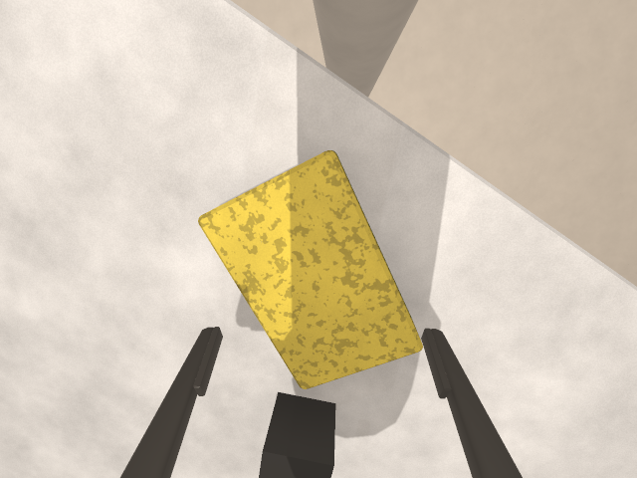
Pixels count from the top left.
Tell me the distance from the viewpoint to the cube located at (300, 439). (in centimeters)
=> The estimated depth of the cube located at (300, 439) from the camera is 17.3 cm.
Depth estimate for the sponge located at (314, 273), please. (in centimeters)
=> From where the picture was taken, the sponge located at (314, 273) is about 14.1 cm away.
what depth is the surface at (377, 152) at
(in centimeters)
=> In this image, the depth of the surface at (377, 152) is roughly 14.8 cm.
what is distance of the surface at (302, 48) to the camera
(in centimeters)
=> The distance between the lens and the surface at (302, 48) is 89.8 cm.
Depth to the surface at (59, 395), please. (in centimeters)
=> The surface at (59, 395) appears at a camera distance of 22.1 cm.
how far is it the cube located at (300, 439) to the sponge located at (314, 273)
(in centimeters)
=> The Euclidean distance from the cube located at (300, 439) to the sponge located at (314, 273) measures 11.0 cm.
